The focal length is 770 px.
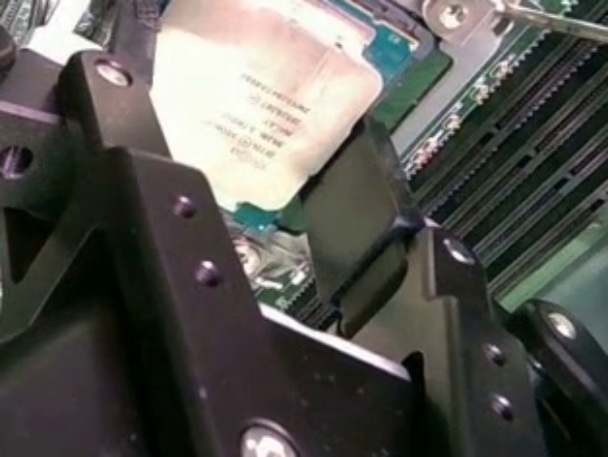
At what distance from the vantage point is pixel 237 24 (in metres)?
0.132

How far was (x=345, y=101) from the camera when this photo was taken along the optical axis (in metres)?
0.148

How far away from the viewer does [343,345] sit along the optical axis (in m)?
0.100

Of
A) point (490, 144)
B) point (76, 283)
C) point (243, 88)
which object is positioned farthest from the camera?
point (490, 144)

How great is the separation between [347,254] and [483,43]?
4.9 cm

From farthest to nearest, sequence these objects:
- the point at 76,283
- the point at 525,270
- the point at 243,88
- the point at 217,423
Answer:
the point at 525,270 → the point at 243,88 → the point at 76,283 → the point at 217,423

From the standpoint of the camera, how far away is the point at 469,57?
152mm

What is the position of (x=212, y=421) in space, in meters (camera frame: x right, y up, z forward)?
(-0.008, -0.016, 0.067)

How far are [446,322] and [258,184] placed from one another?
0.206ft

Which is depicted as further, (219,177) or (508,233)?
(508,233)

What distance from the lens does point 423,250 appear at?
0.126 metres

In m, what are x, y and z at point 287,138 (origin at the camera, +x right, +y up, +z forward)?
(-0.003, 0.018, 0.152)

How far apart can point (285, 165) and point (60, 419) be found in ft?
0.316

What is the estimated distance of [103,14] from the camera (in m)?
0.139

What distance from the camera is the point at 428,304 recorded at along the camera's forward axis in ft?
0.371

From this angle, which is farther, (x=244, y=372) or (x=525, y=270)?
(x=525, y=270)

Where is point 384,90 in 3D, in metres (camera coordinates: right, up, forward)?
(0.015, 0.027, 0.152)

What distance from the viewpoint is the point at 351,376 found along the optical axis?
95 millimetres

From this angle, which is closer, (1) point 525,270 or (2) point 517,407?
(2) point 517,407

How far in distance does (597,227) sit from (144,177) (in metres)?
0.125

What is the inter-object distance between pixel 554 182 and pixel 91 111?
0.110 meters

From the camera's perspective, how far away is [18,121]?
0.101 meters
